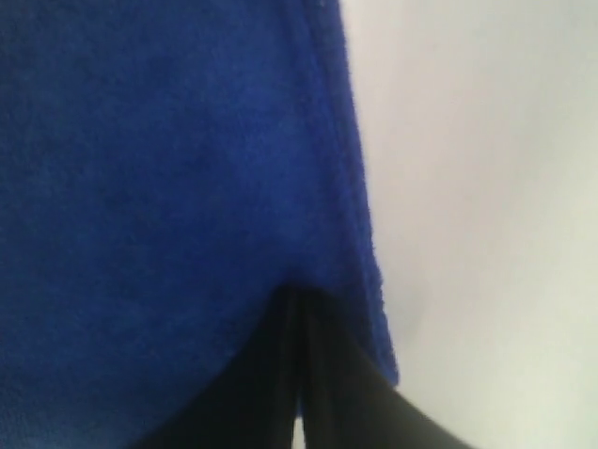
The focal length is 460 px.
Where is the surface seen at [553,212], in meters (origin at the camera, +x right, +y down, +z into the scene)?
(0.062, -0.003, 0.114)

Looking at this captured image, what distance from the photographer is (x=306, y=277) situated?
115 millimetres

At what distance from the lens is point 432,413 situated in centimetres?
13.4

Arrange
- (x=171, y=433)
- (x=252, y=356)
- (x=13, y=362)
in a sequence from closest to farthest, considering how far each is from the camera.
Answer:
(x=171, y=433) → (x=252, y=356) → (x=13, y=362)

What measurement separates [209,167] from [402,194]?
45 millimetres

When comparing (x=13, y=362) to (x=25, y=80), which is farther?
(x=13, y=362)

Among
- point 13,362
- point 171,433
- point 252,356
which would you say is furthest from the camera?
point 13,362

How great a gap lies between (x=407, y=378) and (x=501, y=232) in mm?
47

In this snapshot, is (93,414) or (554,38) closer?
(554,38)

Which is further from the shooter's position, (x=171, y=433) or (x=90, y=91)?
(x=90, y=91)

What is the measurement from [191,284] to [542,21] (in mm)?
97

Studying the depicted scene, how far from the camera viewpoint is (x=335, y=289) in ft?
0.38

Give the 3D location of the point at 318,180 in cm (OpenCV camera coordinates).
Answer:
(0.4, -1.0, 10.6)

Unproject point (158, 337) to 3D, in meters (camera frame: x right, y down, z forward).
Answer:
(-0.035, 0.028, 0.116)

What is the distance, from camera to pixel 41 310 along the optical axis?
0.11 meters

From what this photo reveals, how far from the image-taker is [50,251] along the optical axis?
10.4 centimetres

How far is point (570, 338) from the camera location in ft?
0.42

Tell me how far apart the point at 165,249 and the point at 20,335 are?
0.128ft

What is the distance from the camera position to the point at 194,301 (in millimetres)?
114

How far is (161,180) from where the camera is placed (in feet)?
0.34

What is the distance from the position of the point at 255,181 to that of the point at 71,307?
0.171 ft

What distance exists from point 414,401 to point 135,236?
87 mm

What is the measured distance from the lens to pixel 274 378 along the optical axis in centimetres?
7.8
